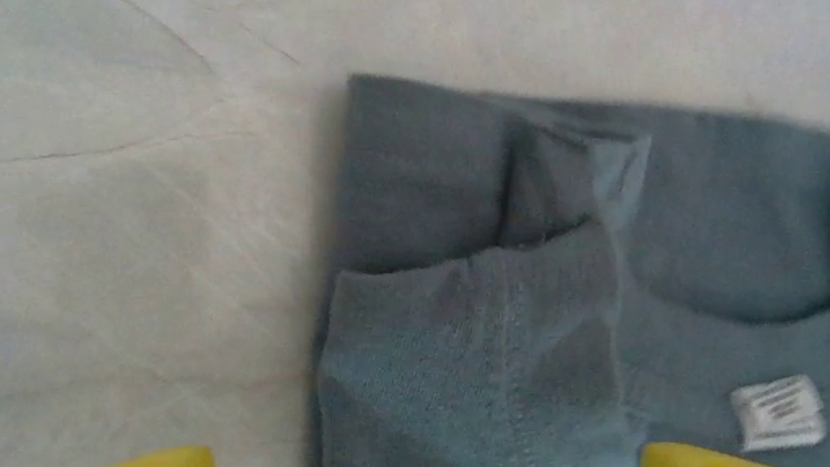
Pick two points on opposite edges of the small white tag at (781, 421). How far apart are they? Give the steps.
Actual size ≈ 1.8 cm
Endpoints: (772, 382), (787, 447)
Apparent size = √((787 − 772)² + (447 − 382)²) = 67 px
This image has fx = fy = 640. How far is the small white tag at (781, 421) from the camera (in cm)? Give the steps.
Depth = focal length × actual size / apparent size = 640 × 1.8 / 67 = 17.2 cm
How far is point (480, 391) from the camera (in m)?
0.134
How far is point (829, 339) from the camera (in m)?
0.193
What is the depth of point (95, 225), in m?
0.124
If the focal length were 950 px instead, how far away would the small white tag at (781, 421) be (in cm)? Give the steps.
Depth = focal length × actual size / apparent size = 950 × 1.8 / 67 = 25.5 cm
